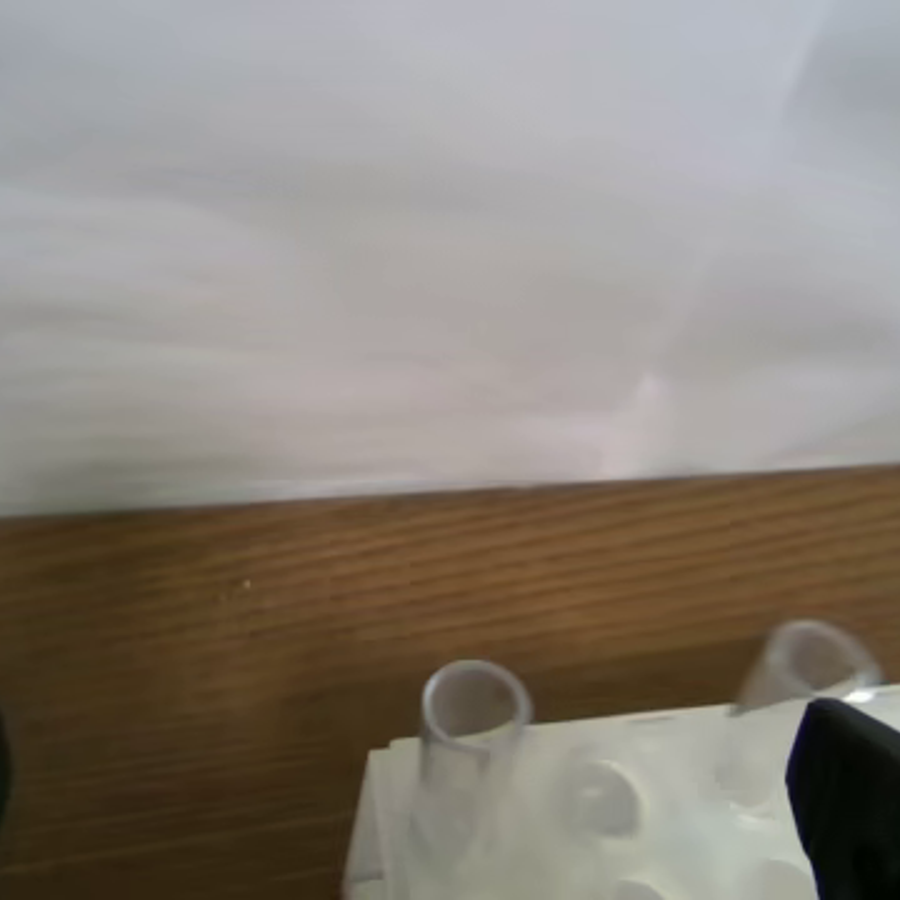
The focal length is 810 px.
horizontal and vertical TCP correction for the test tube at <468, 788> (cm; count right and up as positive): [1, -6]
depth reading for the test tube at <468, 788> (cm): 16
